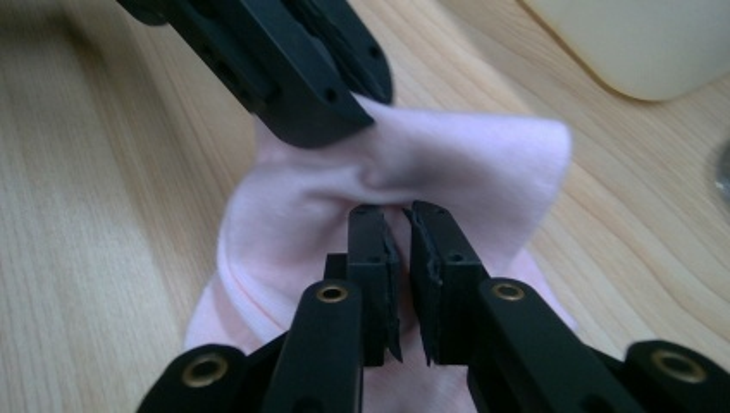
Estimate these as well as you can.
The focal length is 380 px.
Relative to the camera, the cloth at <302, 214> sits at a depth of 9.6 centimeters.
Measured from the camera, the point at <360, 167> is 9.4 centimeters away.
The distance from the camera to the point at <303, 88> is 7.2 centimeters.
